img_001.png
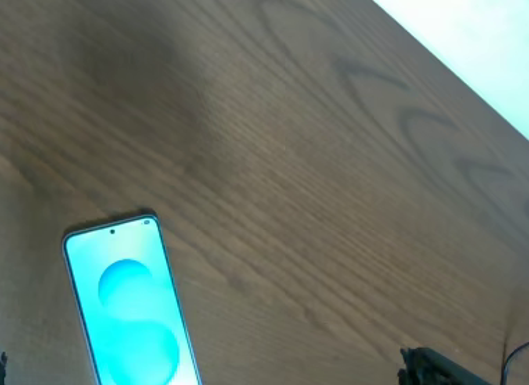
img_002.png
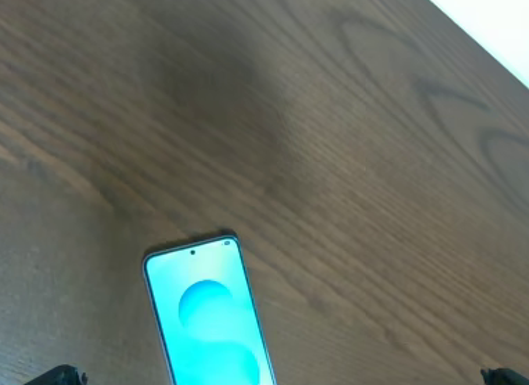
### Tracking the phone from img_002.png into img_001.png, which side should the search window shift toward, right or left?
left

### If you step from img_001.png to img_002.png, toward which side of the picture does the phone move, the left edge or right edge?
right edge

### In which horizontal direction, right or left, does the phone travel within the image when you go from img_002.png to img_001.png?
left

